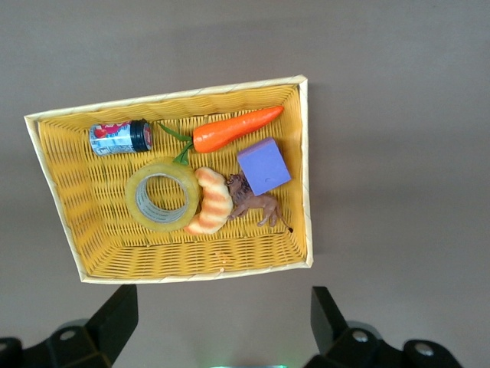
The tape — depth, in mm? Somewhere near 471 millimeters.
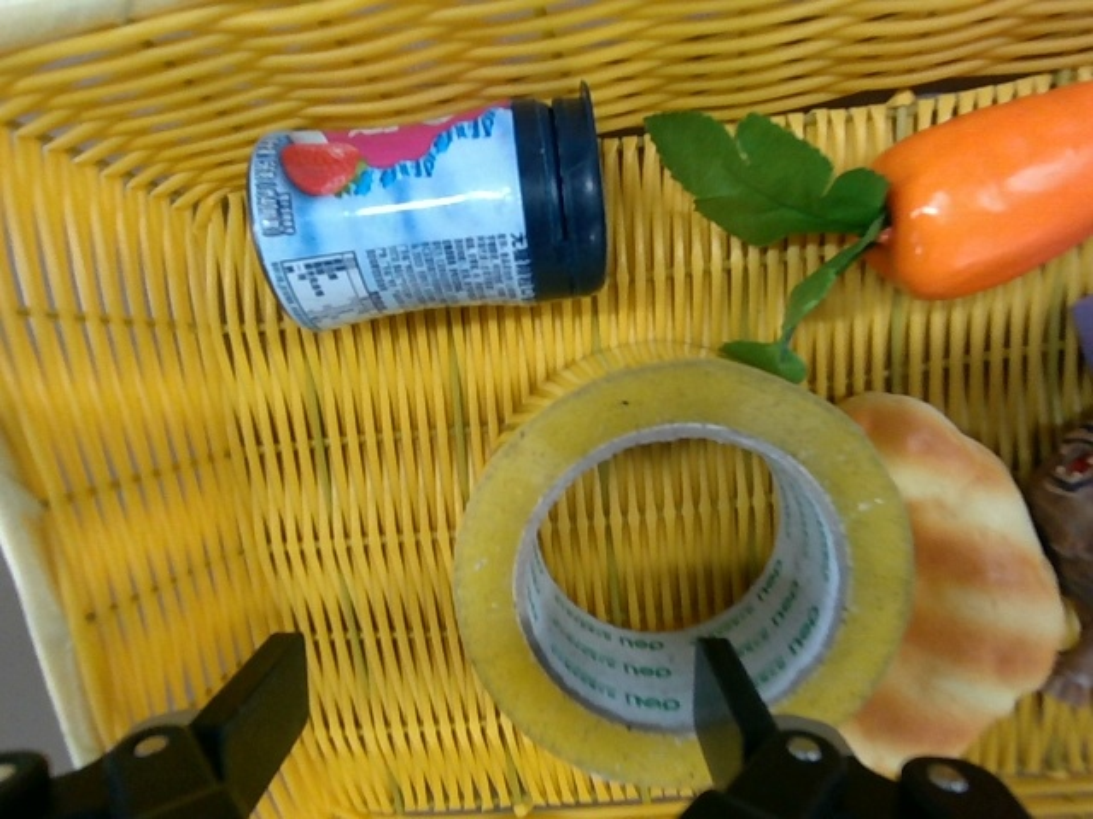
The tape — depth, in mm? Somewhere near 176 millimeters.
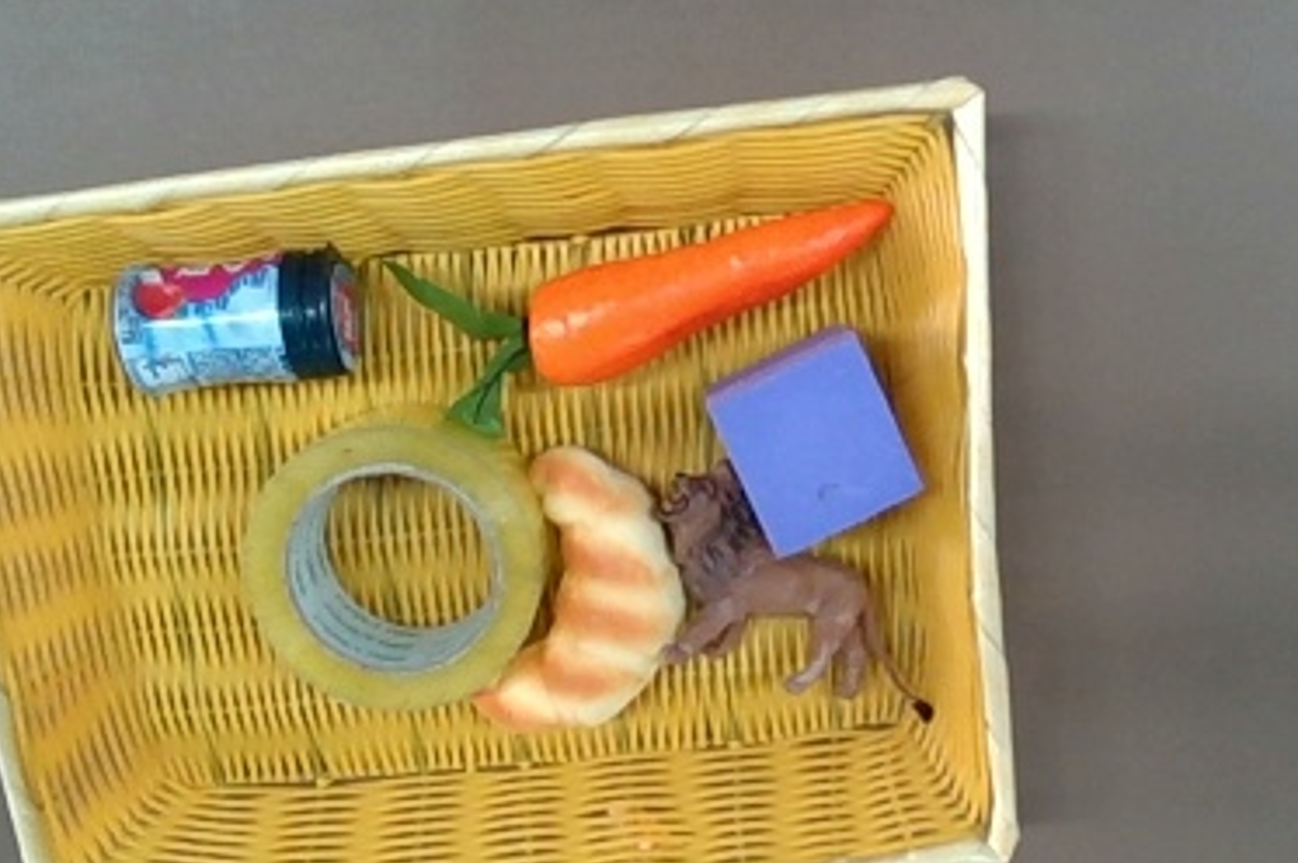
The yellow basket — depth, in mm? Somewhere near 573 millimeters.
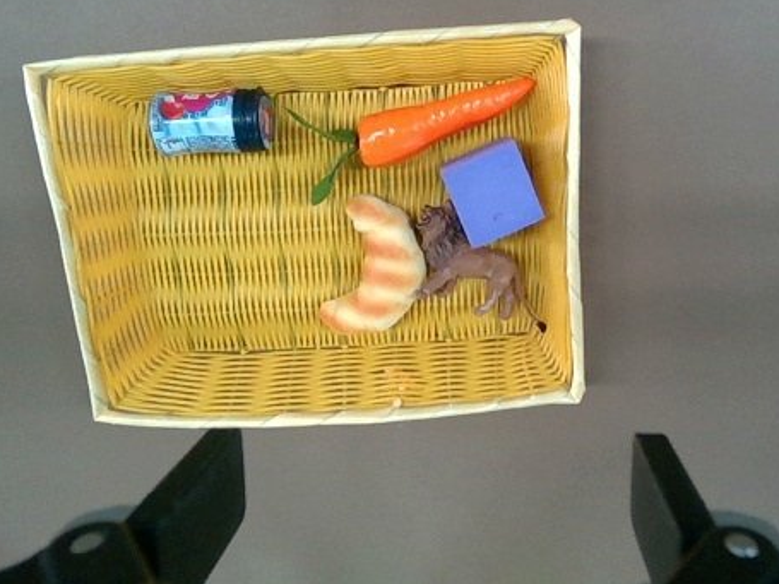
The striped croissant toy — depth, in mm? Somewhere near 517 millimeters.
